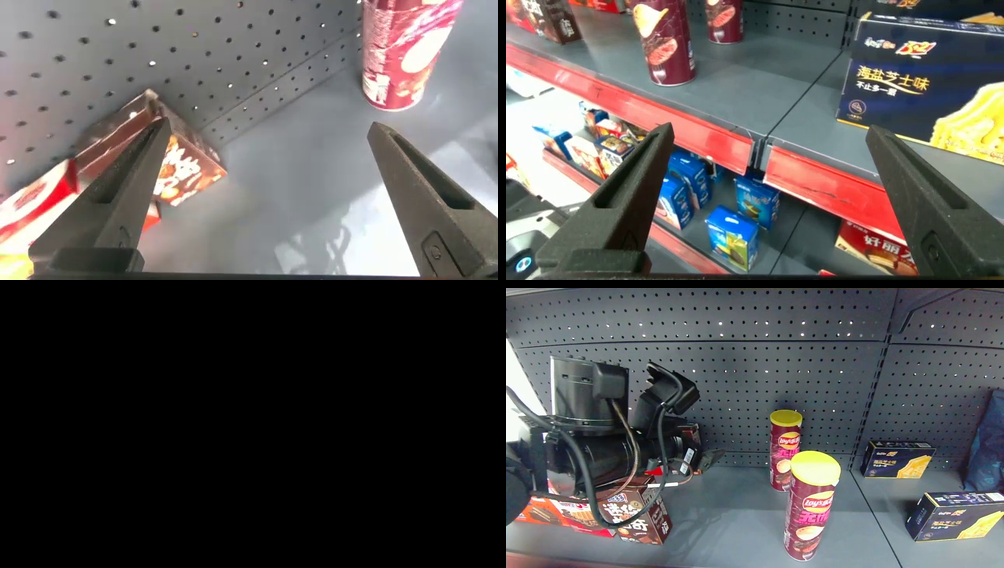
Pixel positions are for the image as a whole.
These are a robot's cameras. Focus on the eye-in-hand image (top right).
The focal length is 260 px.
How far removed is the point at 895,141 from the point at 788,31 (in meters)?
0.452

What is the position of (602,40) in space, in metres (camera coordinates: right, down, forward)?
(-0.302, -0.194, 0.498)

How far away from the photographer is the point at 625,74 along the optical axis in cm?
38.2

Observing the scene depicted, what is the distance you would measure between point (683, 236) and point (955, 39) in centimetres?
64.0

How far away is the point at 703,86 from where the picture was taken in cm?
35.7

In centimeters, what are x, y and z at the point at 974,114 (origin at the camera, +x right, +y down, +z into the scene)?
(20.2, -2.3, 23.4)

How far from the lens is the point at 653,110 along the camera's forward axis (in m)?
0.335

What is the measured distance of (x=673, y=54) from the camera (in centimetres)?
32.9

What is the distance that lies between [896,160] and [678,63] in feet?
1.011

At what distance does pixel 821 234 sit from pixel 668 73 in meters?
0.516

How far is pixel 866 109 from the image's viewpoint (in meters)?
0.276

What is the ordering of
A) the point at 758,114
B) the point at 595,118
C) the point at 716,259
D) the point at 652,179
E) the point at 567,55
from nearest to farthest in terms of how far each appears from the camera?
the point at 652,179 → the point at 758,114 → the point at 567,55 → the point at 716,259 → the point at 595,118

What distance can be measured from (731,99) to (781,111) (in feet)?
0.225

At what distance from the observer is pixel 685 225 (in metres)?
0.657

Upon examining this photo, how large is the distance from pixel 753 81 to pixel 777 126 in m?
0.111

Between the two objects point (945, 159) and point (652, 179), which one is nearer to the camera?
point (652, 179)

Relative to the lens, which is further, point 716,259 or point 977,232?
point 716,259

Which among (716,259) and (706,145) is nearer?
(706,145)

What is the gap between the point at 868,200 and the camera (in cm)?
23.3

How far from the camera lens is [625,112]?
36.4 cm

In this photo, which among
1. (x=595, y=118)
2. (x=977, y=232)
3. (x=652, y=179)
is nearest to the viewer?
(x=977, y=232)

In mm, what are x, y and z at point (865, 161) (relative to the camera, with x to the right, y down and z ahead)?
(106, 22, 245)

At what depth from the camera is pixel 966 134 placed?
0.807ft
